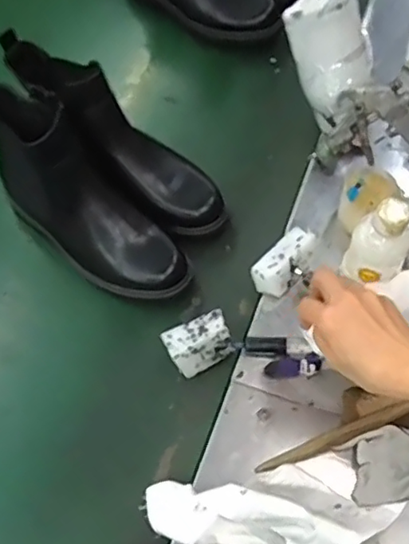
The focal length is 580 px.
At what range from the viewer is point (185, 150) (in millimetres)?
847

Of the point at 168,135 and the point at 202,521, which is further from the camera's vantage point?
the point at 168,135

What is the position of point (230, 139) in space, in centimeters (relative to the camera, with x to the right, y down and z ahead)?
(4.0, -18.5, 85.1)

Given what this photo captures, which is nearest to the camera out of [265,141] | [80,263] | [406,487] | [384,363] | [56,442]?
[384,363]

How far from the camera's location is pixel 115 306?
686 millimetres

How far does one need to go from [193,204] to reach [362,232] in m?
0.222

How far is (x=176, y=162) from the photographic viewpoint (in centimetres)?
73.0

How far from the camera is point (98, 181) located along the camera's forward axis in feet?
2.169

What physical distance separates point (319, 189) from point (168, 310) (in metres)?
0.239

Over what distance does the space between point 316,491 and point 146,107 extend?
58.4cm

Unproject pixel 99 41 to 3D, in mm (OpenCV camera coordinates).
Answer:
(-166, -368, 1003)

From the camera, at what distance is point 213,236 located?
2.387 ft

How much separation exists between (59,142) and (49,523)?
402 mm

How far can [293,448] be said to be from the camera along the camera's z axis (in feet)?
1.820

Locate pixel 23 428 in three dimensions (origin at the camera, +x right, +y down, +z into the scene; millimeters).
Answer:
(-197, 173, 640)

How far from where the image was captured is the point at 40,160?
2.084ft

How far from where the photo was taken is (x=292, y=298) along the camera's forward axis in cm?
65.3

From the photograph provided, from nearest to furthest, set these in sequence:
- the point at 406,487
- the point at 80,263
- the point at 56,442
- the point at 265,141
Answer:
the point at 406,487
the point at 56,442
the point at 80,263
the point at 265,141

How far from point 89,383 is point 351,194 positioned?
0.363 metres

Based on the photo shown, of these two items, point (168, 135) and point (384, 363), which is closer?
point (384, 363)

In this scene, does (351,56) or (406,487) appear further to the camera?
(351,56)

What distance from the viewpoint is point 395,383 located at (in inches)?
16.92

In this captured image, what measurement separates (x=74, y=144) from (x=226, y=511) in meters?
0.406
